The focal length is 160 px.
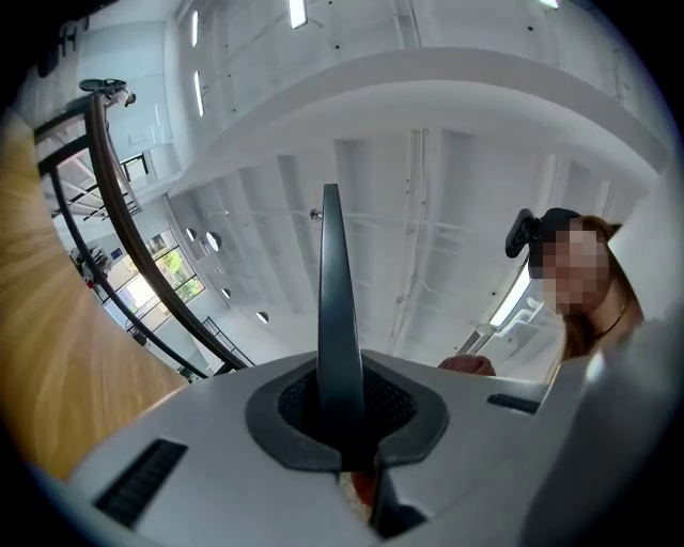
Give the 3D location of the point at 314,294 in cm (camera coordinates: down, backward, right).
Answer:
(73.9, -511.0, -82.8)

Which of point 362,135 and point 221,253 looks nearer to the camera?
point 362,135

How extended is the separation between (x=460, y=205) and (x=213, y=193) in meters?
6.915

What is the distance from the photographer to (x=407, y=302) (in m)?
3.408

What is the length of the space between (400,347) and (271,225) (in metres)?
5.166

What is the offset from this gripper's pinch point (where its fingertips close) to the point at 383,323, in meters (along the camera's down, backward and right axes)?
(1.390, -4.195, 1.168)

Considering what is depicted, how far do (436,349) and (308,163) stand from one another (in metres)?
5.400

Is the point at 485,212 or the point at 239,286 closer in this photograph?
the point at 485,212

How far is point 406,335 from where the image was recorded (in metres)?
4.058

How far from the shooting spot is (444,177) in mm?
1814

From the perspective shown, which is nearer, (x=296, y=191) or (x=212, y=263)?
(x=296, y=191)

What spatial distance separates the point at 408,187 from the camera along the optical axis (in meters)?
2.070

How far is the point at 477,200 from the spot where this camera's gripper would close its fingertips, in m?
2.667

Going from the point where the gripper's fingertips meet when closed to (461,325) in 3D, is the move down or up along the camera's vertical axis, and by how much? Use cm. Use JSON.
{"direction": "down", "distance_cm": 111.9}

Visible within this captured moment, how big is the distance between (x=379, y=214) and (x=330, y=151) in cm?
142.6

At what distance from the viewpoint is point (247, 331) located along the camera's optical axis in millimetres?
6521

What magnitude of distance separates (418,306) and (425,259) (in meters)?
1.211

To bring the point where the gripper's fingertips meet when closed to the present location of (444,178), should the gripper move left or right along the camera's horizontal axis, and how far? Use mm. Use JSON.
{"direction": "right", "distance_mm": 1405}

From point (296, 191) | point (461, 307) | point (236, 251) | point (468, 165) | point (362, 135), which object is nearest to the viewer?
point (468, 165)

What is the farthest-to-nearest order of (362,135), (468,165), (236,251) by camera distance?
(236,251) → (362,135) → (468,165)

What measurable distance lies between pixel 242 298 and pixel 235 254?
2.314m

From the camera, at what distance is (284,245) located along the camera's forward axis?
4.406 meters

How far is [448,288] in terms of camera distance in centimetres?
270.2

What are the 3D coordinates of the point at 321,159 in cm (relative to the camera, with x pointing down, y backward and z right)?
(-207.1, -265.3, -36.1)

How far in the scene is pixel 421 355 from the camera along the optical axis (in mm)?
4204

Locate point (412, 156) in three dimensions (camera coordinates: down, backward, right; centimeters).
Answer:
(-153.3, -179.7, 95.0)

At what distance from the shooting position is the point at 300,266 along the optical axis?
459.4cm
